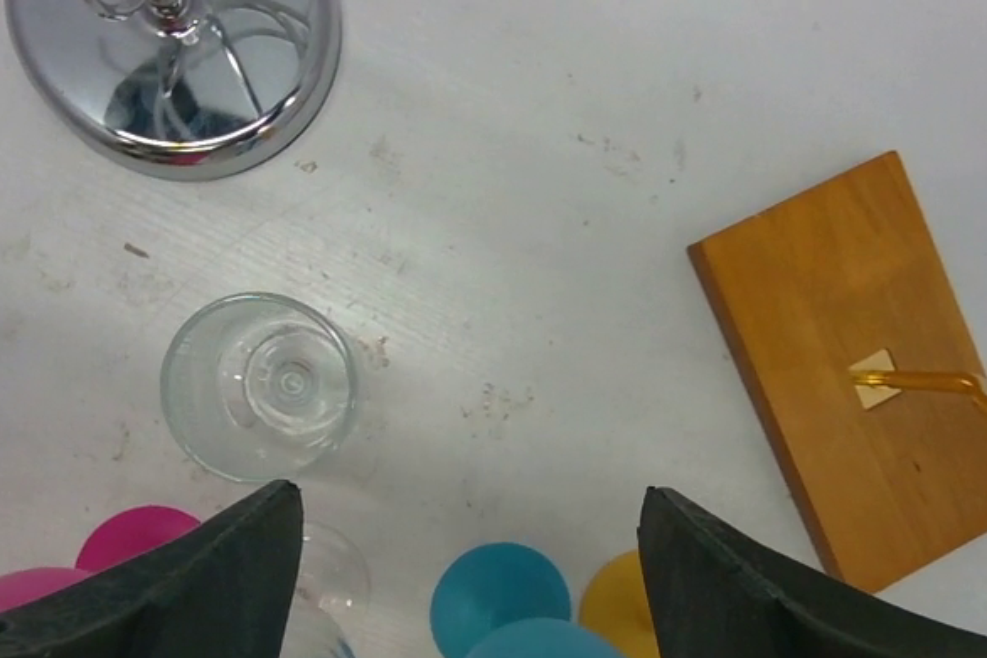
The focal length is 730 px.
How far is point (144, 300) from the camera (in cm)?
35.4
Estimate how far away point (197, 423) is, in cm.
25.6
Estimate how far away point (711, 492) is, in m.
0.397
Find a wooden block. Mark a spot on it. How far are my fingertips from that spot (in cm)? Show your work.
Where the fingertips would meet: pixel (468, 492), depth: about 14.9 cm
Wooden block: pixel (822, 273), depth: about 37.5 cm
Ahead = object depth - fingertip depth = 37.5 - 14.9 = 22.6 cm
Right of the fingertips: about 17.8 cm
Down from the fingertips: about -8.5 cm
Total distance = sqrt(ahead^2 + right^2 + down^2) = sqrt(22.6^2 + 17.8^2 + (-8.5)^2) = 30.0 cm
